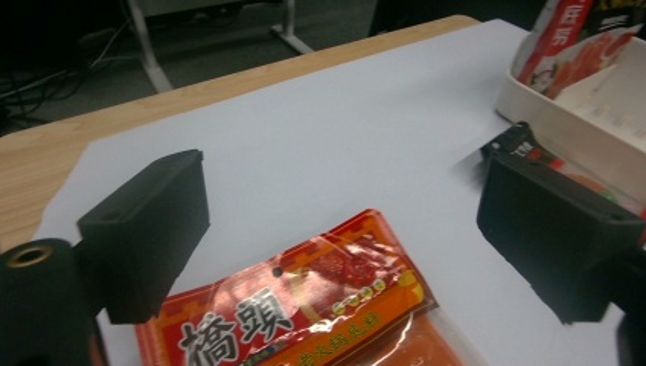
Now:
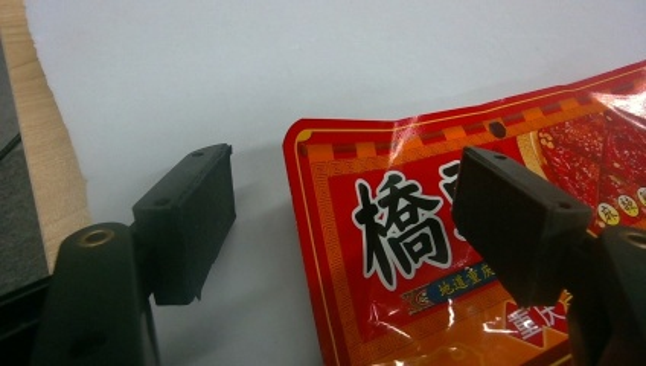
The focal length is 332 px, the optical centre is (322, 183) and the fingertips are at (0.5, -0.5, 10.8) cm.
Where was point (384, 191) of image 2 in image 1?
[203, 325]
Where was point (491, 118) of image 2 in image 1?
[274, 266]
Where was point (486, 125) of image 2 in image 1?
[270, 271]
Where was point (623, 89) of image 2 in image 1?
[357, 227]
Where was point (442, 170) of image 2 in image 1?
[238, 305]
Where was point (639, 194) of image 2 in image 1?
[360, 291]
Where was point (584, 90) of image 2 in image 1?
[335, 234]
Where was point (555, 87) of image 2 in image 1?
[317, 236]
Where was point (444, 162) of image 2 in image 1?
[240, 300]
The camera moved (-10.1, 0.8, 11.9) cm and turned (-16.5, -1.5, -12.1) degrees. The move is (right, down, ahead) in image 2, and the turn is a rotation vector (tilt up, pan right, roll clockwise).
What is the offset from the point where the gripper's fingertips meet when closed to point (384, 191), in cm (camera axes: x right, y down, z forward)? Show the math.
Match in image 1: (203, 325)
Lens distortion: small
With the camera's turn undone = (203, 325) rotated by (16.5, 1.5, 12.1) degrees = (205, 197)
Disparity in x = 205 − 384 = -179 px
Pixels from centre = 205 − 322 = -117 px
Depth = (focal length × move right − pixels from centre × move ahead) / disparity = (332 × (-10.1) − (-117) × 11.9) / (-179) = (-3353.2 − (-1392.3)) / (-179) = -1960.9 / (-179) = 11.0 cm
Right of the camera = (x − centre x) × depth / focal length = (384 − 322) × 11.0 / 332 = 2.1 cm
Down from the camera = (y − centre y) × depth / focal length = (191 − 183) × 11.0 / 332 = 0.3 cm
Offset = (right, down, depth) − fingertips = (2.1, 0.3, 11.0) − (0.5, -0.5, 10.8) = (1.6, 0.8, 0.2) cm
Would the fingertips close on that exact spot? yes
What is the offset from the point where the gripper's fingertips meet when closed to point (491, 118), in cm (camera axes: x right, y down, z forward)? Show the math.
Match in image 1: (274, 266)
Lens distortion: small
With the camera's turn undone = (274, 266) rotated by (16.5, 1.5, 12.1) degrees = (278, 159)
Disparity in x = 278 − 491 = -213 px
Pixels from centre = 278 − 322 = -44 px
Depth = (focal length × move right − pixels from centre × move ahead) / disparity = (332 × (-10.1) − (-44) × 11.9) / (-213) = (-3353.2 − (-523.6)) / (-213) = -2829.6 / (-213) = 13.3 cm
Right of the camera = (x − centre x) × depth / focal length = (491 − 322) × 13.3 / 332 = 6.8 cm
Down from the camera = (y − centre y) × depth / focal length = (118 − 183) × 13.3 / 332 = -2.6 cm
Offset = (right, down, depth) − fingertips = (6.8, -2.6, 13.3) − (0.5, -0.5, 10.8) = (6.3, -2.1, 2.5) cm
Would the fingertips close on that exact spot? no
